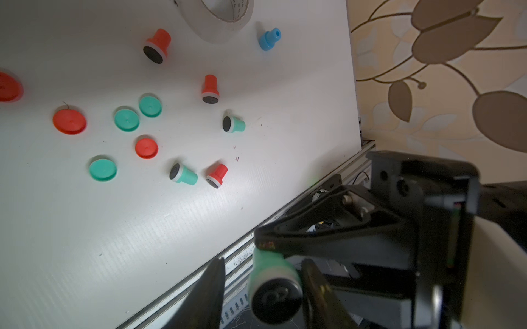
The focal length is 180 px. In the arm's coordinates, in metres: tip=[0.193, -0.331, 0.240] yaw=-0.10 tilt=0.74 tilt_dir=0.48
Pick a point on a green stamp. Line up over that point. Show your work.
Green stamp: pixel (271, 273)
Where the gripper would land: (263, 267)
Gap right in the image ≈ -0.003 m
Gap up in the image ≈ 0.005 m (measured parallel to the ground, though from here the point appears below the landing spot)
Image right, in the arm's axes = (cos(yaw), sin(yaw)) = (cos(-0.10), sin(-0.10)) = (0.995, -0.100)
Image up, in the arm's axes = (-sin(yaw), cos(yaw)) = (0.100, 0.995)
Move = gap right · image right + gap up · image up = -0.003 · (0.995, -0.100) + 0.005 · (0.100, 0.995) = (-0.002, 0.005) m
New position = tip + move = (0.193, -0.331) + (-0.002, 0.005) = (0.191, -0.326) m
Distance to move = √((-0.002)² + 0.005²) = 0.005 m
Lined up before moving (within 0.02 m)? 0.005 < 0.02, so yes
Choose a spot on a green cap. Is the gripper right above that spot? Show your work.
Green cap: pixel (126, 119)
Where the gripper would land: (263, 267)
Gap right in the image ≈ -0.049 m
Gap up in the image ≈ 0.092 m
Image right, in the arm's axes = (cos(yaw), sin(yaw)) = (cos(-0.10), sin(-0.10)) = (0.995, -0.100)
Image up, in the arm's axes = (-sin(yaw), cos(yaw)) = (0.100, 0.995)
Move = gap right · image right + gap up · image up = -0.049 · (0.995, -0.100) + 0.092 · (0.100, 0.995) = (-0.040, 0.096) m
New position = tip + move = (0.193, -0.331) + (-0.040, 0.096) = (0.153, -0.235) m
Distance to move = √((-0.040)² + 0.096²) = 0.104 m
Lined up (within 0.02 m)? 0.104 ≥ 0.02, so no
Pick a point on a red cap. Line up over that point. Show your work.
Red cap: pixel (147, 147)
Where the gripper would land: (263, 267)
Gap right in the image ≈ -0.029 m
Gap up in the image ≈ 0.058 m
Image right, in the arm's axes = (cos(yaw), sin(yaw)) = (cos(-0.10), sin(-0.10)) = (0.995, -0.100)
Image up, in the arm's axes = (-sin(yaw), cos(yaw)) = (0.100, 0.995)
Move = gap right · image right + gap up · image up = -0.029 · (0.995, -0.100) + 0.058 · (0.100, 0.995) = (-0.023, 0.061) m
New position = tip + move = (0.193, -0.331) + (-0.023, 0.061) = (0.170, -0.270) m
Distance to move = √((-0.023)² + 0.061²) = 0.065 m
Lined up before moving (within 0.02 m)? 0.065 ≥ 0.02, so no
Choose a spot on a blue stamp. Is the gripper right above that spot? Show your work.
Blue stamp: pixel (269, 38)
Where the gripper would land: (263, 267)
Gap right in the image ≈ 0.156 m
Gap up in the image ≈ 0.232 m
Image right, in the arm's axes = (cos(yaw), sin(yaw)) = (cos(-0.10), sin(-0.10)) = (0.995, -0.100)
Image up, in the arm's axes = (-sin(yaw), cos(yaw)) = (0.100, 0.995)
Move = gap right · image right + gap up · image up = 0.156 · (0.995, -0.100) + 0.232 · (0.100, 0.995) = (0.178, 0.215) m
New position = tip + move = (0.193, -0.331) + (0.178, 0.215) = (0.371, -0.116) m
Distance to move = √(0.178² + 0.215²) = 0.279 m
Lined up (within 0.02 m)? 0.279 ≥ 0.02, so no
